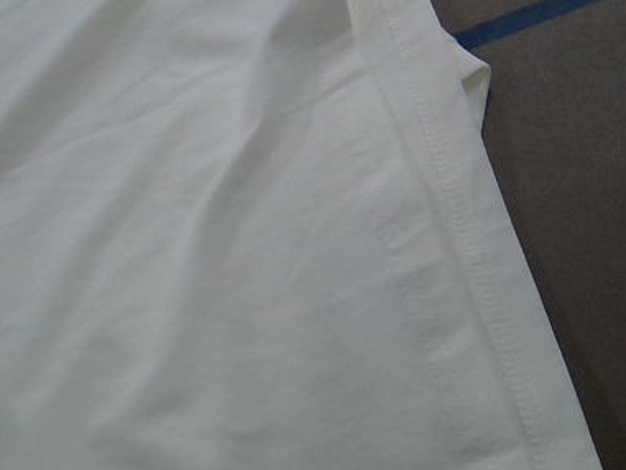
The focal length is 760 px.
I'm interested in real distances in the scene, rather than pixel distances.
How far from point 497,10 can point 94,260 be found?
0.677 ft

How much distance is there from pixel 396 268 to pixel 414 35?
0.343 ft

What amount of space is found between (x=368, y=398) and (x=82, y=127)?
21.1 cm

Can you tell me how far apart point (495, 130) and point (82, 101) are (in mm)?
213

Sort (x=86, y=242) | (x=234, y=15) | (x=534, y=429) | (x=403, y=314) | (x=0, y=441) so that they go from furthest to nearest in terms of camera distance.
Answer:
(x=234, y=15)
(x=86, y=242)
(x=0, y=441)
(x=403, y=314)
(x=534, y=429)

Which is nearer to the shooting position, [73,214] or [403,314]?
[403,314]

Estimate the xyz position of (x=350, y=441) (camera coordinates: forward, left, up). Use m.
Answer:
(0.273, -0.014, -0.075)

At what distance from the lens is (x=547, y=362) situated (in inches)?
10.24

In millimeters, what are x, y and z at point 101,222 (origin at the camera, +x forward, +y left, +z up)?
(356, 100, 6)

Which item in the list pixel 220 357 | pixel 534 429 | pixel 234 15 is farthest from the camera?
pixel 234 15

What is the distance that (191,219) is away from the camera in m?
0.337

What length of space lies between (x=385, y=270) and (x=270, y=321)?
5.1 cm

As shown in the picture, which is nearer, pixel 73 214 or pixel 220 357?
pixel 220 357

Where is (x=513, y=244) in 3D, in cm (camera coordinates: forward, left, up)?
(28.2, -7.3, -0.4)

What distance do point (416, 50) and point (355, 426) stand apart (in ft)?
0.518

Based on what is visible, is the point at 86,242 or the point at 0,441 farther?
the point at 86,242

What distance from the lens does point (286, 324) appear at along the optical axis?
0.987 feet

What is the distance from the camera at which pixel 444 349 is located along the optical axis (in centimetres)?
27.3

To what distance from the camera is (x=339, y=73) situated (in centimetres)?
33.9

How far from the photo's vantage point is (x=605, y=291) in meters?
0.265

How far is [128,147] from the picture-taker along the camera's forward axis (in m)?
0.369

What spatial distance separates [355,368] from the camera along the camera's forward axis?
28.3 centimetres

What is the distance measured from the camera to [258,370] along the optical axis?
29.7cm
